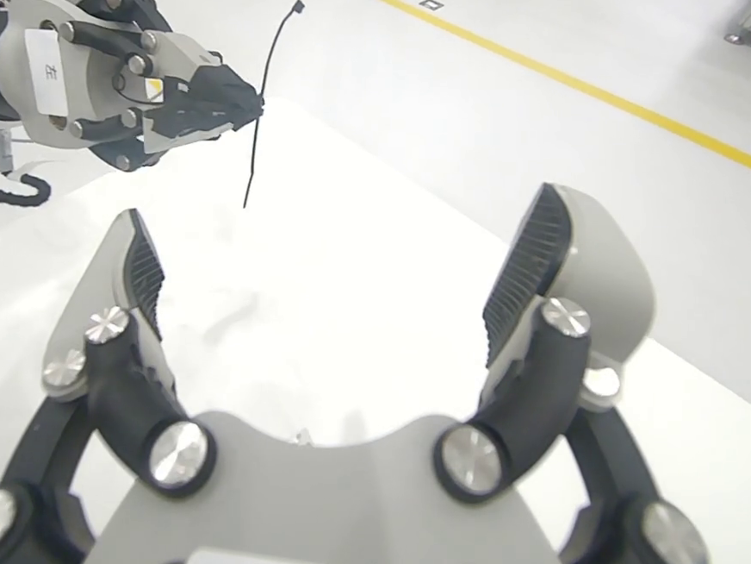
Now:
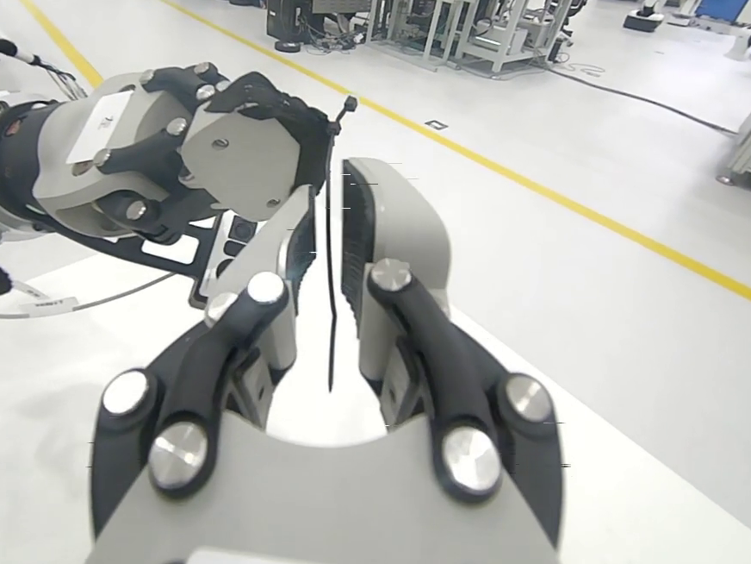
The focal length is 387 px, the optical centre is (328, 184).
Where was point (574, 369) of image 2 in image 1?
hidden
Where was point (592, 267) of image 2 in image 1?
[583, 143]
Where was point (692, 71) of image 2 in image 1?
out of view
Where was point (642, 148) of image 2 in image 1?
[652, 11]
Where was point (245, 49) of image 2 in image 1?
out of view
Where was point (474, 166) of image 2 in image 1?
[471, 48]
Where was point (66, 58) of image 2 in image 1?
out of view
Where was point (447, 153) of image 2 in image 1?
[442, 37]
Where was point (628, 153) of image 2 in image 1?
[636, 18]
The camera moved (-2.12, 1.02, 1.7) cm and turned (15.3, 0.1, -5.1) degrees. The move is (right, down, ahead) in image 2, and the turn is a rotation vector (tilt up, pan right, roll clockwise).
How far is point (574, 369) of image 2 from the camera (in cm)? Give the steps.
Same point in image 1: hidden, so can't triangulate
Depth ≈ 117.8 cm
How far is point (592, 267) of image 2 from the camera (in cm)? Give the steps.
Same point in image 1: (583, 143)
Lens distortion: small
Without the rotation = (583, 143) rotated by (-15.3, -0.1, 5.1) degrees = (584, 270)
Disparity in x = 584 - 592 = -8 px, too small to triangulate
Depth ≈ 156.9 cm
